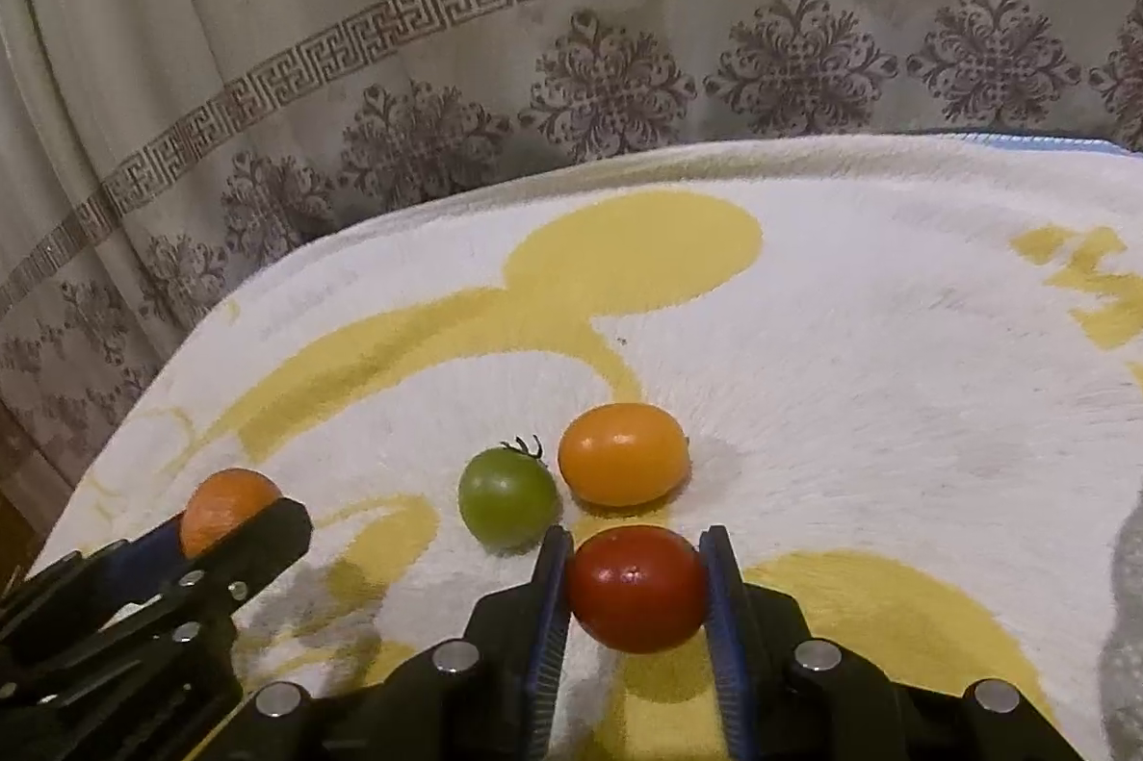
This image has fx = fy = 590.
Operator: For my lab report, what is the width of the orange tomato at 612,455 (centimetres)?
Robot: 4.4 cm.
